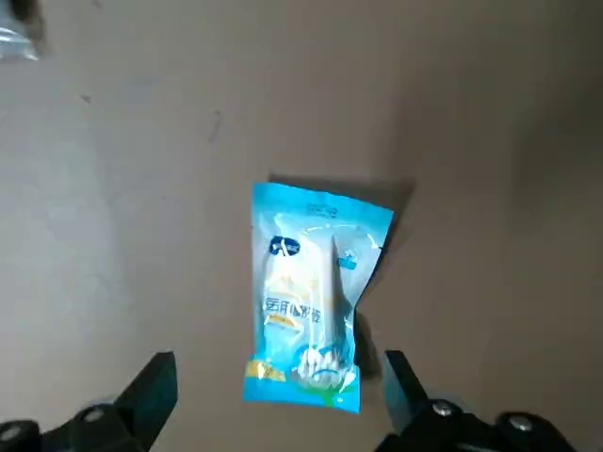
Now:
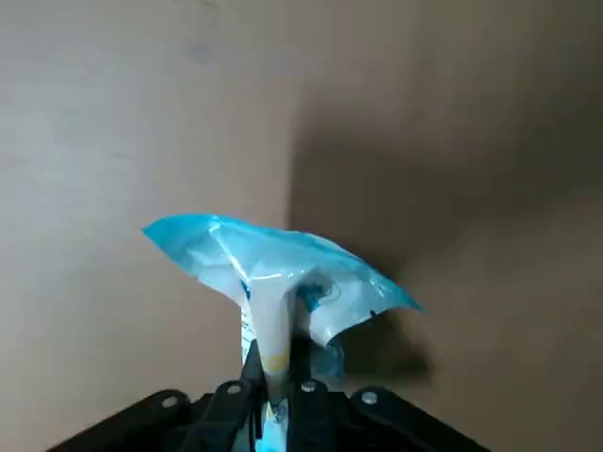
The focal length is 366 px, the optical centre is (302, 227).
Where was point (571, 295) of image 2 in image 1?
[459, 279]
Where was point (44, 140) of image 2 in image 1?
[95, 186]
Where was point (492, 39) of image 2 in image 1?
[365, 113]
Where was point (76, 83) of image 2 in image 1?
[119, 150]
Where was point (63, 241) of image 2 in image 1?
[101, 255]
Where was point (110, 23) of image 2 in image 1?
[141, 115]
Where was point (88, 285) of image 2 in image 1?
[115, 289]
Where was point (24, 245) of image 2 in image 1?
[73, 259]
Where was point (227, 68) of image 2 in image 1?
[210, 137]
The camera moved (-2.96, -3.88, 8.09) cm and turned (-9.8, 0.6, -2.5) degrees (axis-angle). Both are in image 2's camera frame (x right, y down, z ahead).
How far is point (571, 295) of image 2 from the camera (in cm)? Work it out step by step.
Same point in image 1: (459, 279)
Lens distortion: small
With the camera's turn undone = (459, 279) rotated by (9.8, -0.6, 2.5) degrees = (452, 223)
Disparity in x = 452 - 571 = -119 px
Pixels from centre = 452 - 302 = 150 px
Depth = (focal length * move right - pixels from centre * move ahead) / disparity = (366 * (-2.96) - 150 * 8.09) / (-119) = (-1083.36 - 1213.5) / (-119) = -2296.86 / (-119) = 19.3 cm
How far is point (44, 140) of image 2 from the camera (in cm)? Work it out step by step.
Same point in image 1: (95, 186)
Lens distortion: small
With the camera's turn undone = (95, 186) rotated by (9.8, -0.6, 2.5) degrees = (86, 111)
Disparity in x = 86 - 44 = 42 px
Pixels from centre = 86 - 302 = -216 px
Depth = (focal length * move right - pixels from centre * move ahead) / disparity = (366 * (-2.96) - (-216) * 8.09) / 42 = (-1083.36 - (-1747.44)) / 42 = 664.08 / 42 = 15.8 cm
